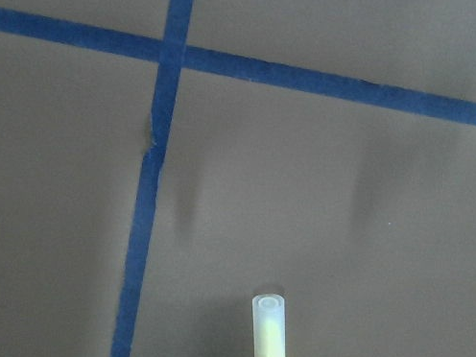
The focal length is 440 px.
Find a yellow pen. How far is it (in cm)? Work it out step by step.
Location: (268, 305)
Edges: (254, 343), (284, 342)
Size in pixels = sqrt((284 - 254)**2 + (343 - 342)**2) = 30 px
True size ~ 1.5 cm
Depth = focal length * true size / size in pixels = 440 * 1.5 / 30 = 22.0 cm
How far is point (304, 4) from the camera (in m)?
0.193
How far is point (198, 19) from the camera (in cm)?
19.4
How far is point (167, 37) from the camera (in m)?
0.196
